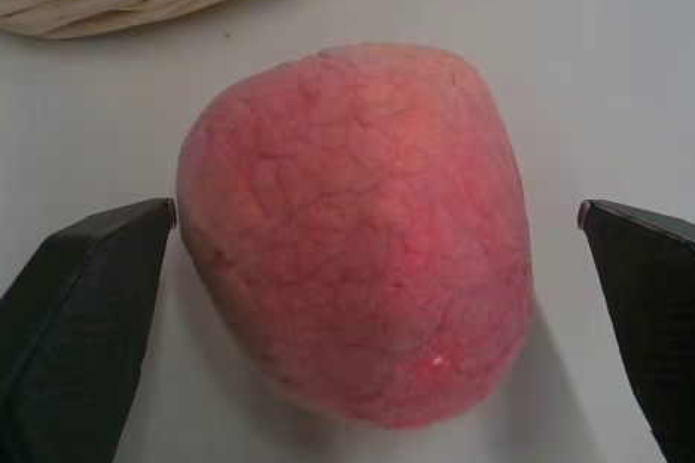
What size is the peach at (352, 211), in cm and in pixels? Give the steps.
True size ≈ 5.6 cm
Opposite edges: (303, 58), (421, 425)
Size in pixels = √((421 - 303)² + (425 - 58)²) = 386 px
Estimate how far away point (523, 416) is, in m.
0.109
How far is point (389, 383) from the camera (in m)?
0.077
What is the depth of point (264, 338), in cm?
8.1
